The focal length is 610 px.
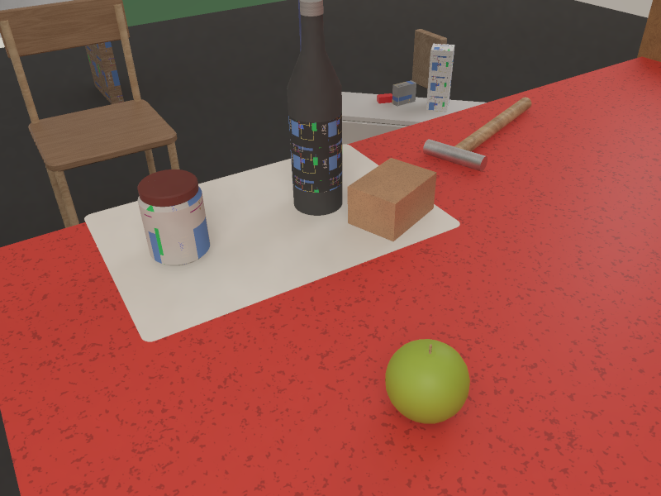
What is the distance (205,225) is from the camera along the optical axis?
0.82 metres

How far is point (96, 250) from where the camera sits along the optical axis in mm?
853

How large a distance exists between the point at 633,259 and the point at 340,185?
418mm

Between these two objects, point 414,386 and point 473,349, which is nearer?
point 414,386

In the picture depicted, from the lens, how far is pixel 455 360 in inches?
22.56

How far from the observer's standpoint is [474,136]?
1.07m

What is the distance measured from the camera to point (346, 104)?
2.12 meters

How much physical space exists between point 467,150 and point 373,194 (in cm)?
27.0

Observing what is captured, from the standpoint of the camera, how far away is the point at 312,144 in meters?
0.85

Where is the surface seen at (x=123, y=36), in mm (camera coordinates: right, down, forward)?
(-762, -777, 2234)

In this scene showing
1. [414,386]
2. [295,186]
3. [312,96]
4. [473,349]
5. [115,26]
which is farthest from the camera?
[115,26]

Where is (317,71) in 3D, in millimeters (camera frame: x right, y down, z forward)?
(-17, -233, 802)

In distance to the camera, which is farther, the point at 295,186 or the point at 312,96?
the point at 295,186

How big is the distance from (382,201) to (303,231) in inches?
5.05

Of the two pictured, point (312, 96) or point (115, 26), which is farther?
point (115, 26)

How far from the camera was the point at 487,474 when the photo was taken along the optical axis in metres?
0.55

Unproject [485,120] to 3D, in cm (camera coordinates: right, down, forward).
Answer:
(30.4, -25.1, 119.3)

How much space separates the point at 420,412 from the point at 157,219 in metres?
0.41

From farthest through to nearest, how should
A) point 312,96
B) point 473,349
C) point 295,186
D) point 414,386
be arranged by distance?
point 295,186 > point 312,96 > point 473,349 > point 414,386

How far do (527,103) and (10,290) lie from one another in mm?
970

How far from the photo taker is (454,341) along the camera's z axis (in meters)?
0.69

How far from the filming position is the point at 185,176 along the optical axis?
2.616 ft

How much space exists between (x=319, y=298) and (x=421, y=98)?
5.104ft
